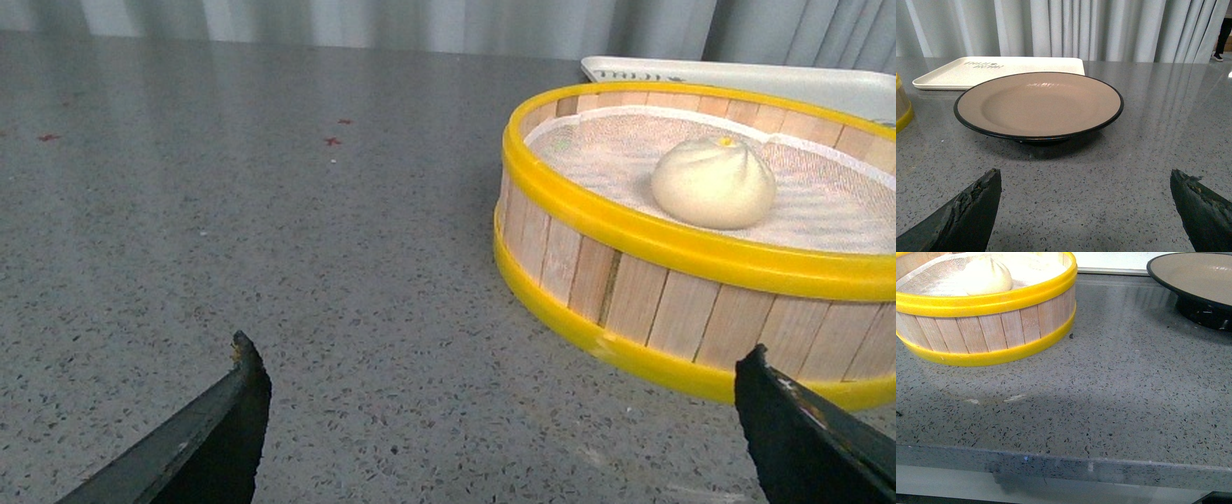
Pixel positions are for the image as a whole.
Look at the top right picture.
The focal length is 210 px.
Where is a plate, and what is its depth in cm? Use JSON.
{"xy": [1038, 102], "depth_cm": 33.1}
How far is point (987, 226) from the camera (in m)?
0.087
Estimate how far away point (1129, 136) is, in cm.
28.7
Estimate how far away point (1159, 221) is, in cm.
17.2
